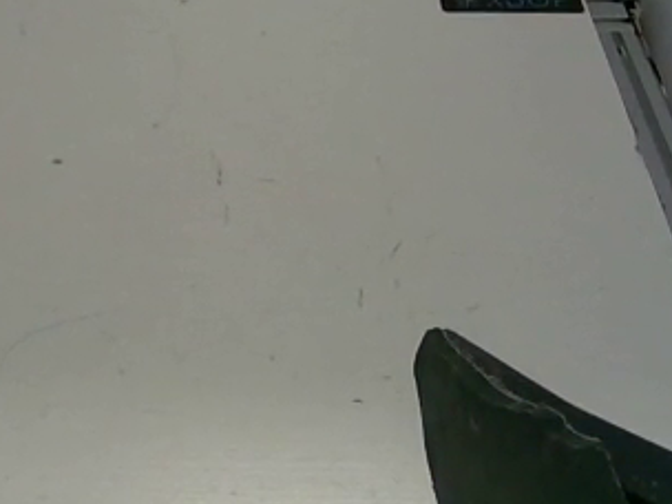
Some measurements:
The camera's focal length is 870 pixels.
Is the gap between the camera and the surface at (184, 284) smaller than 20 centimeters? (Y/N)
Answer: N
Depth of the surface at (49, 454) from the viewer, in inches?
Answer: 16.7 inches
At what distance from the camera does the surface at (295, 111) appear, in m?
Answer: 0.609 meters
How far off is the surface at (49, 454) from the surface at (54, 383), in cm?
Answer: 4.3 centimeters
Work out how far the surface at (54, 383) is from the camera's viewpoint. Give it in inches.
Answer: 17.8 inches
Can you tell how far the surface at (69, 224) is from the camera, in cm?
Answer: 53.0 centimeters
